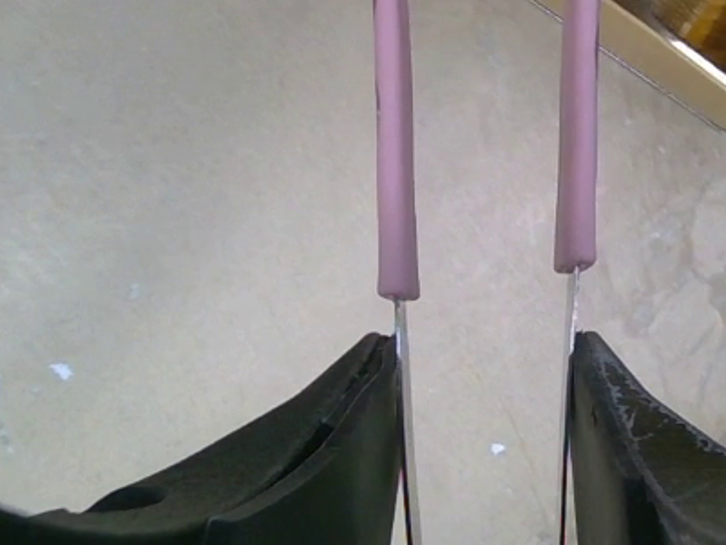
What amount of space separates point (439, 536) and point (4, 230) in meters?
0.20

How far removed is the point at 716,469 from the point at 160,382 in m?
0.25

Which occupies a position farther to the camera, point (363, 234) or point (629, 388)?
point (363, 234)

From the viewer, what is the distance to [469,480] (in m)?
0.33

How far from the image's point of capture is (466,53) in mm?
275

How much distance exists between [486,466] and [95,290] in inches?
6.45

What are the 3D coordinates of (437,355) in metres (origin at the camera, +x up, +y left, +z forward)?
(-0.033, -0.030, 0.310)

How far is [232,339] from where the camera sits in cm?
30.1

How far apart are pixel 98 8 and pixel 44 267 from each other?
0.288 ft

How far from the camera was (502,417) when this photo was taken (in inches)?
12.62

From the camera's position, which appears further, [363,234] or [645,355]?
[645,355]

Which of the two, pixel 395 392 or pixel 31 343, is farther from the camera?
pixel 31 343

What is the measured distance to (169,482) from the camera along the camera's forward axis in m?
0.09

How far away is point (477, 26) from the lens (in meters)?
0.27

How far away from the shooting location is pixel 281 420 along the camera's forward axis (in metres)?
0.10

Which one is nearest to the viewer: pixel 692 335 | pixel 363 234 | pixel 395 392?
pixel 395 392

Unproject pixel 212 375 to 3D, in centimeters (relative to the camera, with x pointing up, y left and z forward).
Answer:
(-3.7, 5.3, 30.4)

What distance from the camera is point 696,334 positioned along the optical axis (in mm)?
318

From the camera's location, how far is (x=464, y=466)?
0.33 metres

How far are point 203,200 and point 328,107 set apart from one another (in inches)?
2.10

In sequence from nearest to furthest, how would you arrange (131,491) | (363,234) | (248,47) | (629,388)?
(131,491), (629,388), (248,47), (363,234)

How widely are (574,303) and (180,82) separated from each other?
6.50 inches

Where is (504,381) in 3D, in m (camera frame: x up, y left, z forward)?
(-0.044, -0.058, 0.316)
